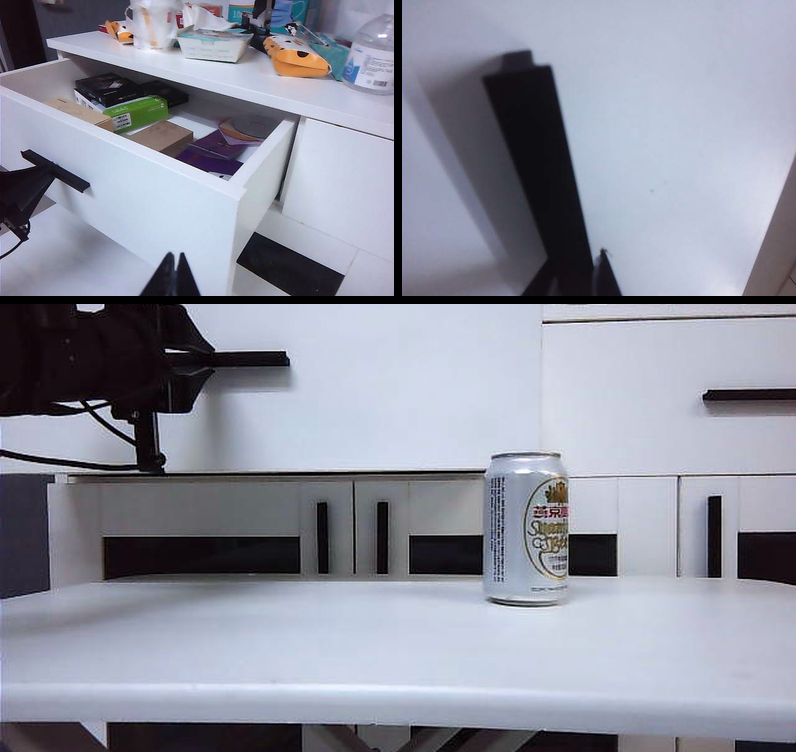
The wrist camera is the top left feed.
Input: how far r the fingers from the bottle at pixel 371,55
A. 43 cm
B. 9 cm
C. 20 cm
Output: A
